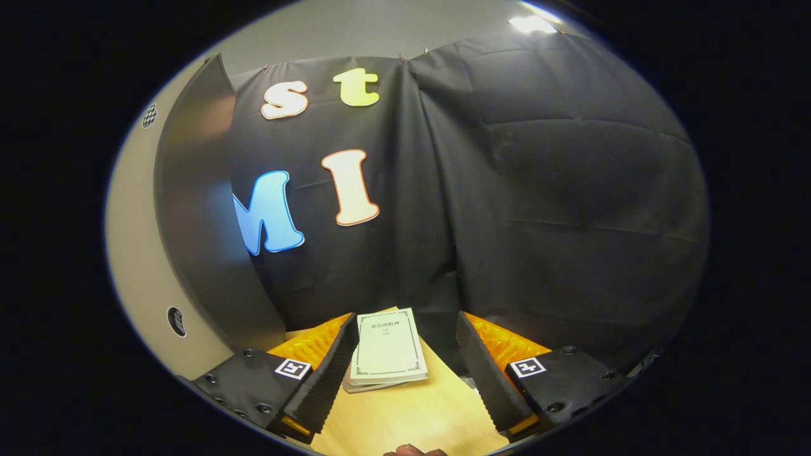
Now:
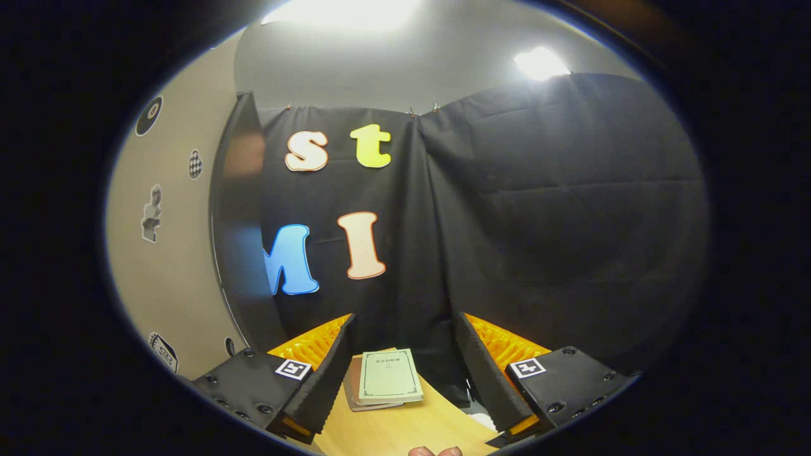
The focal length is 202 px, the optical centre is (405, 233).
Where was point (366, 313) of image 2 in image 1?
[361, 266]
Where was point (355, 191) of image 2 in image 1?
[341, 131]
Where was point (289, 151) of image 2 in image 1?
[265, 102]
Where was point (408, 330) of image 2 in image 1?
[409, 284]
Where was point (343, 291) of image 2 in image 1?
[333, 241]
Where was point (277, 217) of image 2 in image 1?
[254, 167]
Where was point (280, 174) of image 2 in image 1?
[256, 125]
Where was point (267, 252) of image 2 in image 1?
[245, 206]
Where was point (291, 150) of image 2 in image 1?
[268, 100]
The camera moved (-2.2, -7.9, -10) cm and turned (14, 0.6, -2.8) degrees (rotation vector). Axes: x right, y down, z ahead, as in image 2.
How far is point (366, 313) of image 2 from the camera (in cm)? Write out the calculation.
Match in image 1: (361, 266)
Lens distortion: too large to triangulate
Depth ≈ 82.2 cm
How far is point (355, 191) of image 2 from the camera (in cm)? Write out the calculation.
Match in image 1: (341, 131)
Lens distortion: too large to triangulate
Depth ≈ 85.9 cm
